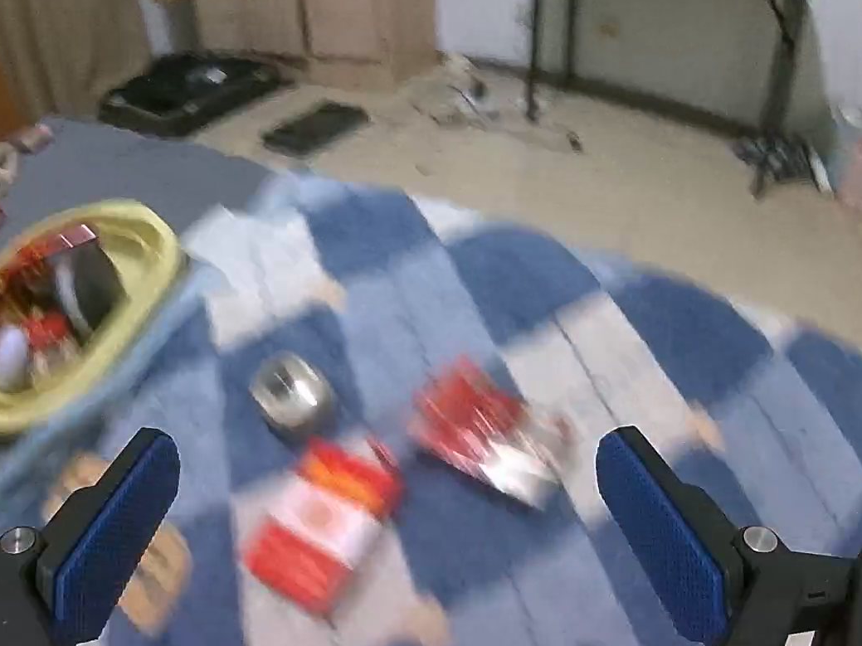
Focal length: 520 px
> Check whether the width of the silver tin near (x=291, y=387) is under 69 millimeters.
Yes.
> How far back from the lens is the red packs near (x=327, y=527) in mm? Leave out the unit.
273
